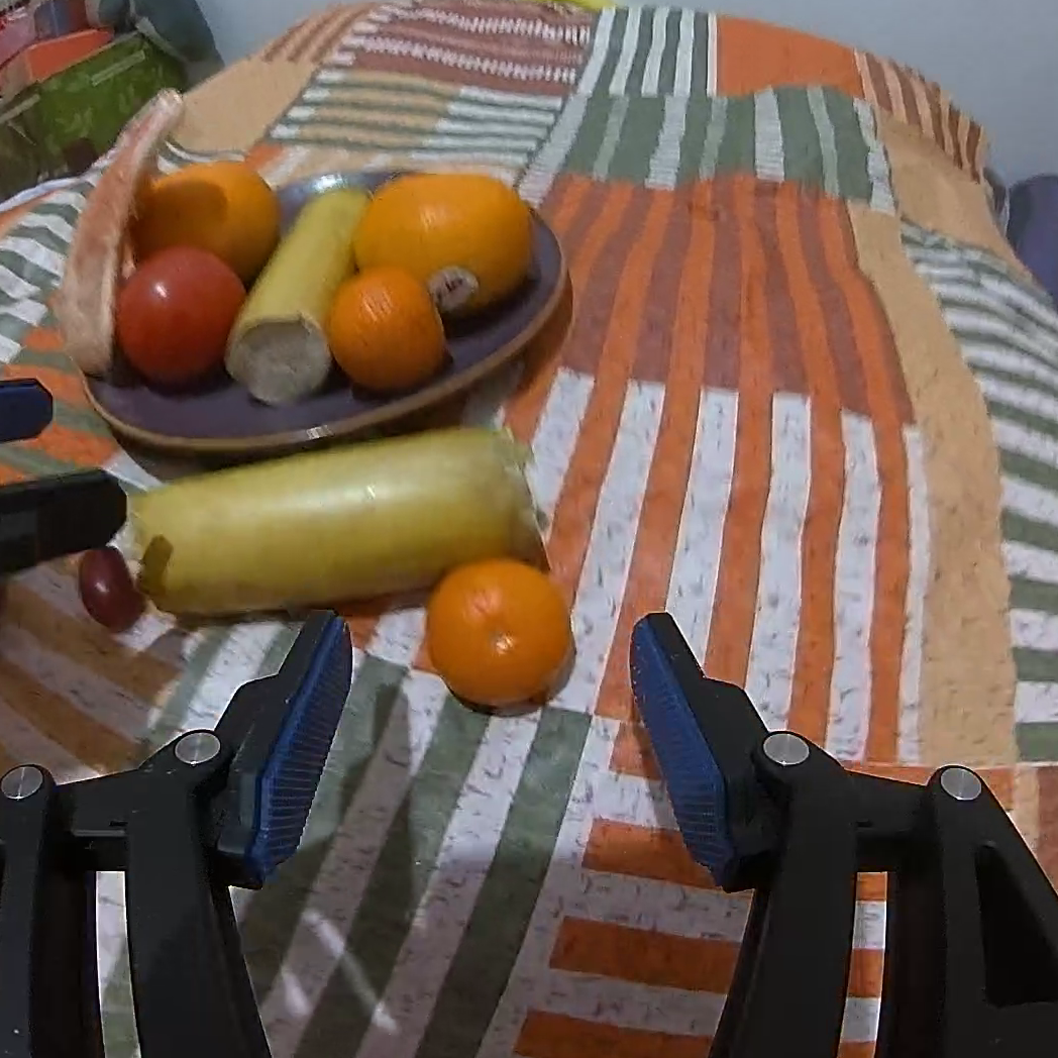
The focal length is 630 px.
For a two-finger grasp, how wide is the loose orange @ (499, 631) in inches?
About 1.3 inches.
In this picture, how far from the camera is the loose orange @ (499, 631) in inches?
About 5.3 inches.
